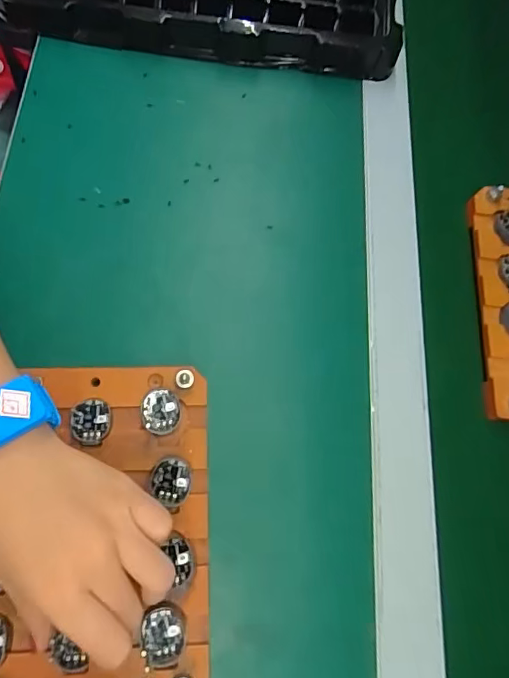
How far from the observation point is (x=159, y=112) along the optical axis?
0.41 m

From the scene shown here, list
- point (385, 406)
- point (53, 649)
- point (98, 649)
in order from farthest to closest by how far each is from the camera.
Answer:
point (385, 406), point (53, 649), point (98, 649)

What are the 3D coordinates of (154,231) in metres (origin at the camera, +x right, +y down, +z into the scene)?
(-0.081, -0.088, 0.390)

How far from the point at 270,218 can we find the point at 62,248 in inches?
6.51

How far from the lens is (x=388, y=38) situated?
16.24 inches

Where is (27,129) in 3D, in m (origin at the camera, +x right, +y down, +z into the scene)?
(-0.191, -0.177, 0.396)

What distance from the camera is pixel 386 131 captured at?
442 mm

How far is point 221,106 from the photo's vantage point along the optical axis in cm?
42.0

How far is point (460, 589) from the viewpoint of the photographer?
0.46 meters

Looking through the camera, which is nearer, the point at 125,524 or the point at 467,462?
the point at 125,524

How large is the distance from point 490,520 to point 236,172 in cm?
36.8

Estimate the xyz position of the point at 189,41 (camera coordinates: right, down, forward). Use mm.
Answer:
(-58, -266, 417)

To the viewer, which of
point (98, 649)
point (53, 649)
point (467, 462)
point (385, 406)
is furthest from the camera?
point (467, 462)

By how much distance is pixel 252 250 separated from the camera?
39.0cm

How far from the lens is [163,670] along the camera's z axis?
306 millimetres

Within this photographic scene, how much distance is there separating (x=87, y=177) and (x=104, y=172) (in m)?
0.01

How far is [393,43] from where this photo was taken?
41.6cm

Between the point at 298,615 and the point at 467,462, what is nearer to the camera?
the point at 298,615

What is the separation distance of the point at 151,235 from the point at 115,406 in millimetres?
136

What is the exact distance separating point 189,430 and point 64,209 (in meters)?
0.20

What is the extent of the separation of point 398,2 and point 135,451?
1.442 feet

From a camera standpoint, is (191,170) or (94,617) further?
(191,170)

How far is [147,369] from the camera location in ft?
1.13
